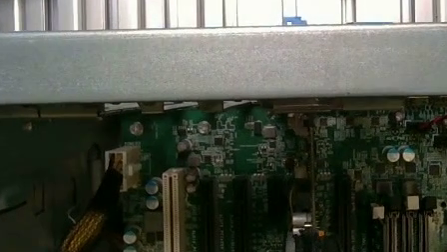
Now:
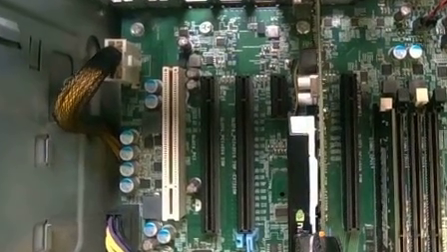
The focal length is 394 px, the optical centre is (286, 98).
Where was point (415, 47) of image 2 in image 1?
[408, 150]
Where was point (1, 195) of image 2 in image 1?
out of view
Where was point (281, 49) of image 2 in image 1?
[278, 148]
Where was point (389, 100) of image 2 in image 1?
[381, 208]
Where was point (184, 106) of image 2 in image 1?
[184, 205]
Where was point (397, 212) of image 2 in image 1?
out of view
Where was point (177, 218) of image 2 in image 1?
out of view
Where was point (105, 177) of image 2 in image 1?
out of view
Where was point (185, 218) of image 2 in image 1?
out of view
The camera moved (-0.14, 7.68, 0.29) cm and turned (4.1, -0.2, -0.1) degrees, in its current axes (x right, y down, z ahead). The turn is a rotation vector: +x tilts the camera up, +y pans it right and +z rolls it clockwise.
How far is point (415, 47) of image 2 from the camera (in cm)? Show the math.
In image 1: (408, 150)
Lens distortion: small
Corrected for the turn = (408, 150) rotated by (-4.1, 0.2, 0.1) degrees = (411, 179)
Parallax in y = 179 - 47 = 132 px
Pixels from centre = 179 - 98 = 81 px
Depth = (focal length × move down - pixels from centre × move ahead) / parallax = (394 × 7.68 - 81 × 0.29) / 132 = (3025.92 - 23.49) / 132 = 3002.43 / 132 = 22.7 cm
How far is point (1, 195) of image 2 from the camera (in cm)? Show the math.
In image 1: out of view, so can't triangulate
Depth by eye ≈ 14.7 cm
